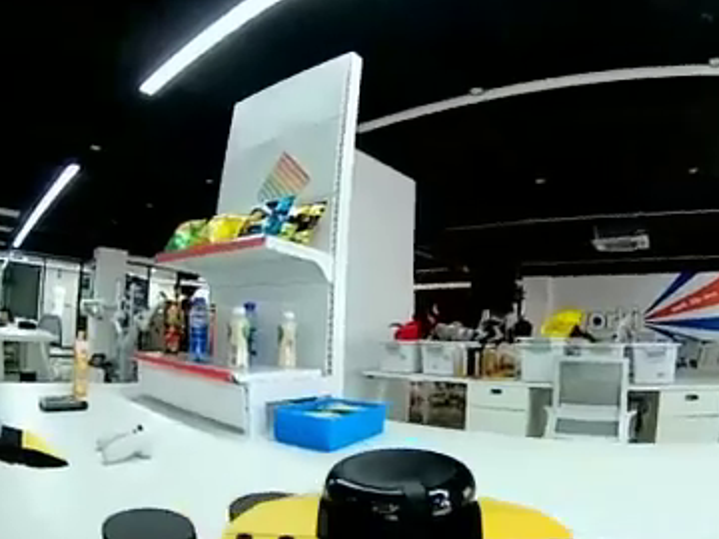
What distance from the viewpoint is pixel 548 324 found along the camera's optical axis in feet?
7.48

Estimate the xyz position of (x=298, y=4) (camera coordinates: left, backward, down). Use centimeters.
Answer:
(40.7, -218.5, -161.0)

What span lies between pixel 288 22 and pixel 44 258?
5829mm

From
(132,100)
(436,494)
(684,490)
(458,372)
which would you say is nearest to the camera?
(436,494)

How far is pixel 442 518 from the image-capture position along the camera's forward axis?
0.269 ft

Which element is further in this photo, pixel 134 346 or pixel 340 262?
pixel 134 346

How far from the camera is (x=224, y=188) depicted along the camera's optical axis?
5.925ft

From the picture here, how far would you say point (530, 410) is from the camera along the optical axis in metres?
2.25

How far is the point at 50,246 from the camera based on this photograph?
5609mm

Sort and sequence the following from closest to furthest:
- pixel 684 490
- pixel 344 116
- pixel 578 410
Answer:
pixel 684 490 < pixel 344 116 < pixel 578 410

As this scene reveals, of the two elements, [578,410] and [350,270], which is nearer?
[578,410]

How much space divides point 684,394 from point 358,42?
9.521ft

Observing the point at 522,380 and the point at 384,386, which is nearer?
the point at 522,380

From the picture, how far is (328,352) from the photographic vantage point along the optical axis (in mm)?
1323

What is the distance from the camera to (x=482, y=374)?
8.714ft

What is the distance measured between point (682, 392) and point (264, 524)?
2441mm

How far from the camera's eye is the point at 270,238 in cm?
115.8

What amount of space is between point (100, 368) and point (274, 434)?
17.122ft

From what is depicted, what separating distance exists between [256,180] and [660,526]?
66.90 inches

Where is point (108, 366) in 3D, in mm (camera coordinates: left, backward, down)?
(3417, -4857, 1232)

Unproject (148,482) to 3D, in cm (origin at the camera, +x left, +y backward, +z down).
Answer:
(39.5, -62.6, 37.5)

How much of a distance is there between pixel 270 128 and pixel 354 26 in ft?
4.00

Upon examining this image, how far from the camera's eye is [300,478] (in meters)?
0.75
